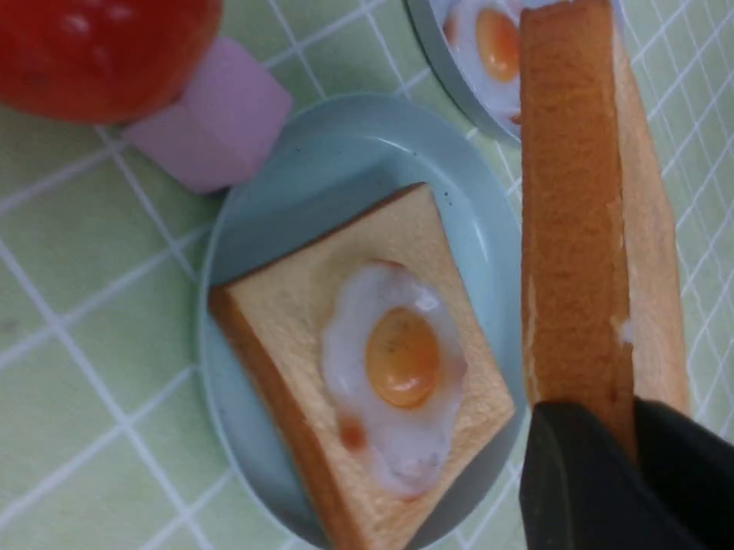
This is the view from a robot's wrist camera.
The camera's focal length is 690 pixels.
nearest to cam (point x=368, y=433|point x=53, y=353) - Point x=53, y=353.
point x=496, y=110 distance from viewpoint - 350 mm.
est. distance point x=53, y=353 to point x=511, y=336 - 212 mm.
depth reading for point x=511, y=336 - 336 mm.
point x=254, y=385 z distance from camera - 234 mm.
